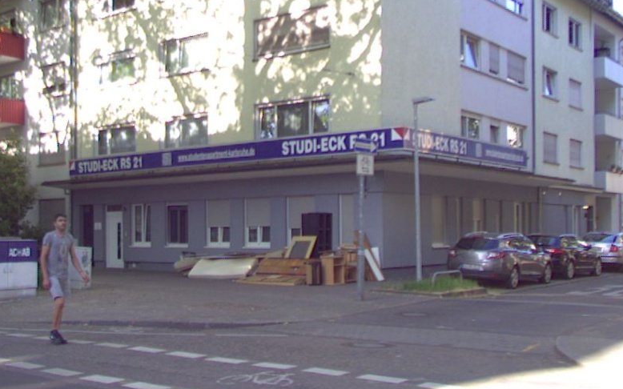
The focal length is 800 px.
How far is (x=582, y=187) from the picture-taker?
38.0 m

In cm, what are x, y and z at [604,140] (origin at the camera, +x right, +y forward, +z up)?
(1514, 4403, 271)

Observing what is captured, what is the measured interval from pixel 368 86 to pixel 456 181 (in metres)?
5.32

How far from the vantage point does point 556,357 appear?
33.9 feet

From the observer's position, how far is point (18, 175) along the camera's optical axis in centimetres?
3136

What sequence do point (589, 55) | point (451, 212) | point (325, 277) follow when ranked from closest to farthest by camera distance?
point (325, 277)
point (451, 212)
point (589, 55)

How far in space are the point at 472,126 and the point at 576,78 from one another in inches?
462

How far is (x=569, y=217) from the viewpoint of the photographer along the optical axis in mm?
37393

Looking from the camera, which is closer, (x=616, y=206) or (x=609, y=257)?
(x=609, y=257)

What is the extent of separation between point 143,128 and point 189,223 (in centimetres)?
435

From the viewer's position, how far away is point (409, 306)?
16.5 m

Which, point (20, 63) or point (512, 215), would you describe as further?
point (20, 63)

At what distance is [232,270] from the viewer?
23794mm

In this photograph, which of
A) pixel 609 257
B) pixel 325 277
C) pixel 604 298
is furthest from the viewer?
pixel 609 257

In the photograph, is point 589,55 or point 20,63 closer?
point 20,63

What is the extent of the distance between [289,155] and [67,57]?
13418mm

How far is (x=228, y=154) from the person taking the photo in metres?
25.1

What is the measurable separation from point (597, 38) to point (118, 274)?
30356 millimetres

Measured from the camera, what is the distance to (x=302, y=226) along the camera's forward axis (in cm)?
2532

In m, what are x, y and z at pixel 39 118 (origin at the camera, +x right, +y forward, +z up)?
(-11.63, 33.24, 3.19)

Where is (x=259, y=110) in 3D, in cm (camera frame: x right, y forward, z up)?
(-176, 2683, 274)

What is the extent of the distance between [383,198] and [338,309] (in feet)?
25.8

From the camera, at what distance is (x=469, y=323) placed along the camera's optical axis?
13.4 metres
